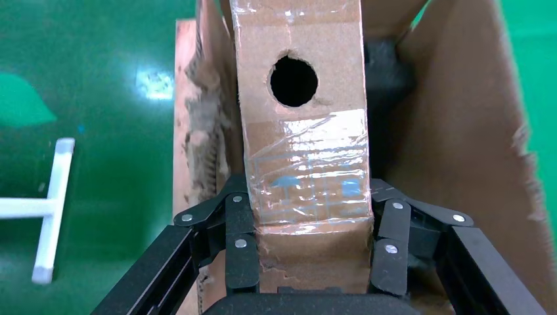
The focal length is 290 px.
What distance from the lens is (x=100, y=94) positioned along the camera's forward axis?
17.97 inches

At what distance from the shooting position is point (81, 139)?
454 mm

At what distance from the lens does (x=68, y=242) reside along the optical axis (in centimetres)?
44.7

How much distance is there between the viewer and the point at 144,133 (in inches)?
17.85

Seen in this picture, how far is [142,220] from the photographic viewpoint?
0.447 m

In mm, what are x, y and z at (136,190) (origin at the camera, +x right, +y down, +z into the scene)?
(-225, 47, 449)

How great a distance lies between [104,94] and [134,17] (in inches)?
5.31

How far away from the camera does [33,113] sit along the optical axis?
17.96 inches

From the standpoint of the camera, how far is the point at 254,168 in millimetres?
115

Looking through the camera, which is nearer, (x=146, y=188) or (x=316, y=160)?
(x=316, y=160)

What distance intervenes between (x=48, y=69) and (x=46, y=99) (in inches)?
1.91

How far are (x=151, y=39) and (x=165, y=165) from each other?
0.675ft

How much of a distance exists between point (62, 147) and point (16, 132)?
80 mm

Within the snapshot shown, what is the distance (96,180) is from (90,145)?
0.057 metres

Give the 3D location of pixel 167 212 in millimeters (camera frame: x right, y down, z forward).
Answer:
(-176, 81, 448)

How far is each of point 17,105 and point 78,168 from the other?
144 mm

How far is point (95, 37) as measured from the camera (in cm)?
46.1

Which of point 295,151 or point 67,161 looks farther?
point 67,161

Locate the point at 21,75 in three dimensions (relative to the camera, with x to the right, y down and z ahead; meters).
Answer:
(-0.418, -0.139, 0.459)

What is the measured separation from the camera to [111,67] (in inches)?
18.05

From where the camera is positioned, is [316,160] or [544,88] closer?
[316,160]
